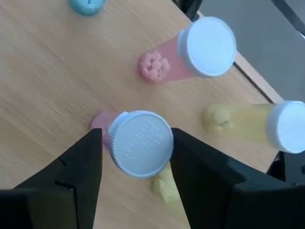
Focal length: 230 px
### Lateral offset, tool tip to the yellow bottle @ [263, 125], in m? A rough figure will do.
For the yellow bottle @ [263, 125]: 0.06 m to the right.

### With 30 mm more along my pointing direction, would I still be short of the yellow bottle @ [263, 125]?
No.

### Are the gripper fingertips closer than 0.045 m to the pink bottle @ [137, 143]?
Yes.

